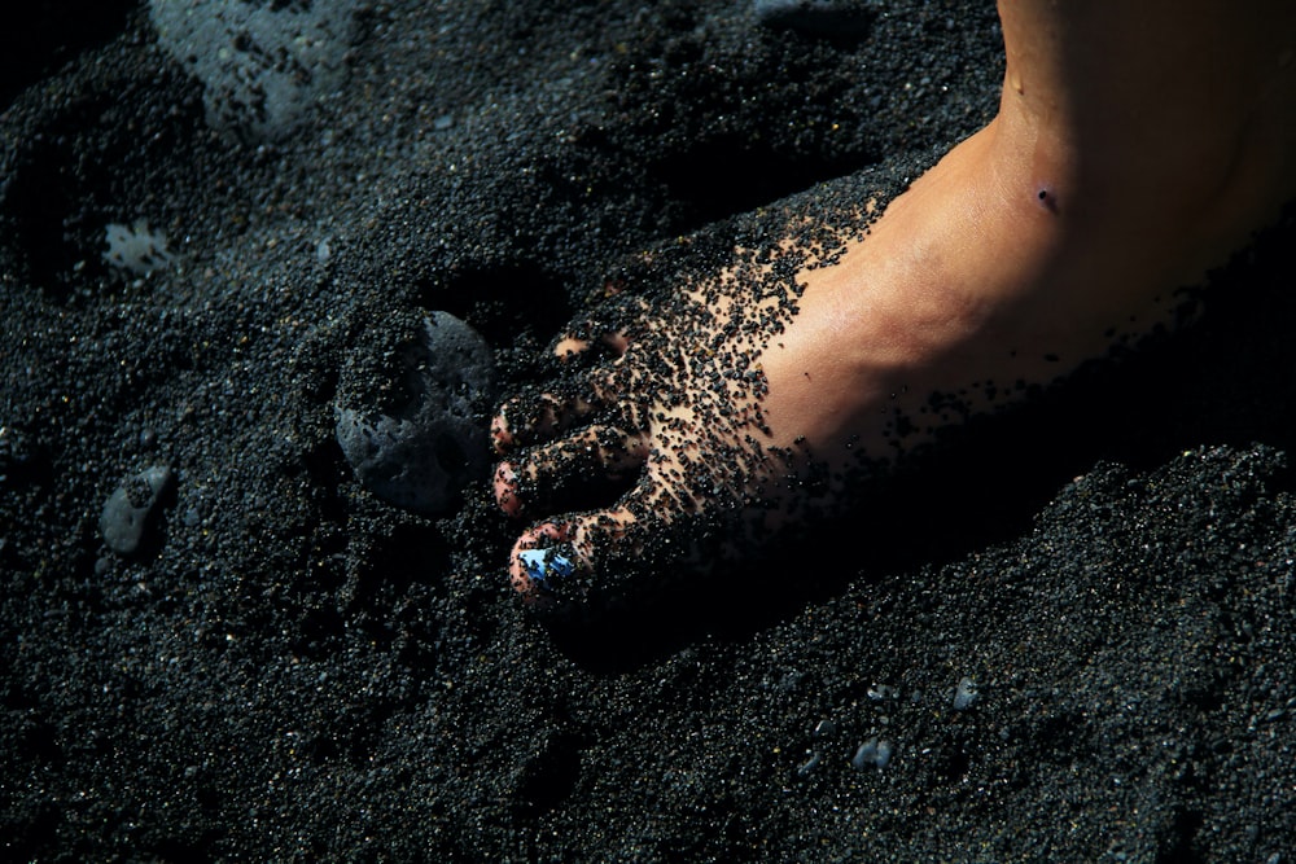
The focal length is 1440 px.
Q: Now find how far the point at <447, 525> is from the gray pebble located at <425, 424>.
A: ~3.4cm
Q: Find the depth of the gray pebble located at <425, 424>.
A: It's 47.4cm away.
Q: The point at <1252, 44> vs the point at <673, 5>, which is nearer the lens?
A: The point at <1252, 44> sits closer.
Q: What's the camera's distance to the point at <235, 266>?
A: About 50.1cm from the camera.
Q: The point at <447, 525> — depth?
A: About 47.5cm.
